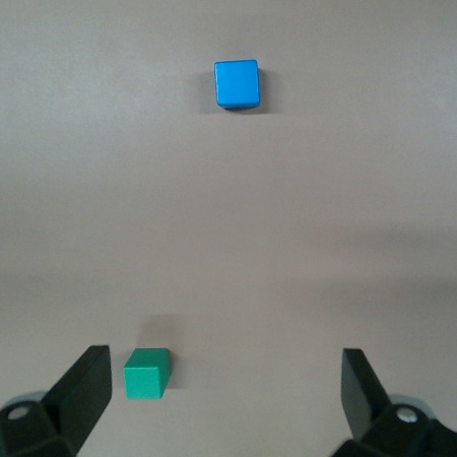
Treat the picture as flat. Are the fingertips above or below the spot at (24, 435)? above
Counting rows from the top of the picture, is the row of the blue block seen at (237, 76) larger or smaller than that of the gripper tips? smaller
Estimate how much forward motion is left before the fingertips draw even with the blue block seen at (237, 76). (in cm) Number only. 31.2
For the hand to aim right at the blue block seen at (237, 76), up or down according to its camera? up
